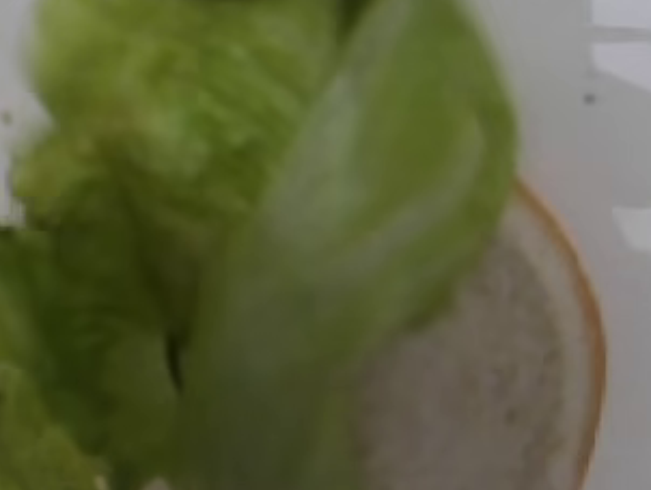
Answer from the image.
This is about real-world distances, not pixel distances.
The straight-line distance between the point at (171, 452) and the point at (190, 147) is 4.0 cm.
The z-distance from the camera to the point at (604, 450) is 16.6 cm.
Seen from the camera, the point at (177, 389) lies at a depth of 13.4 cm.
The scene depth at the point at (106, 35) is 14.2 cm.
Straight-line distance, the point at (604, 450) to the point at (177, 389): 7.0 cm.
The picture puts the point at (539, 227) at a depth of 14.6 cm.
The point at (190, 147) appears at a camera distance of 12.9 cm.
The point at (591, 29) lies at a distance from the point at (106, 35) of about 6.4 cm.
